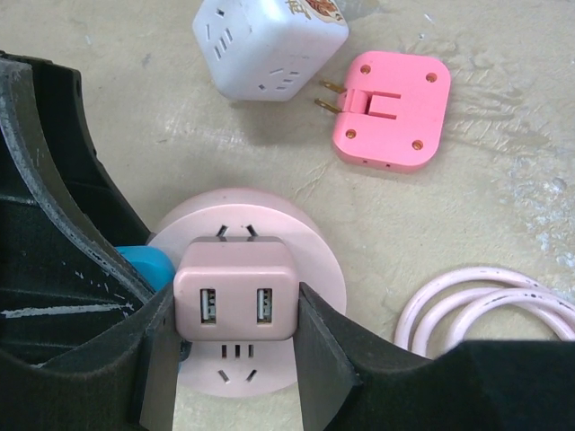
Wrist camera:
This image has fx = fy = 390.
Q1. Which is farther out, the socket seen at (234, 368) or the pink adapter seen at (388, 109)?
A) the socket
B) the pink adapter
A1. B

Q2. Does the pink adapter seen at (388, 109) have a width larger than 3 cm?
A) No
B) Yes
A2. B

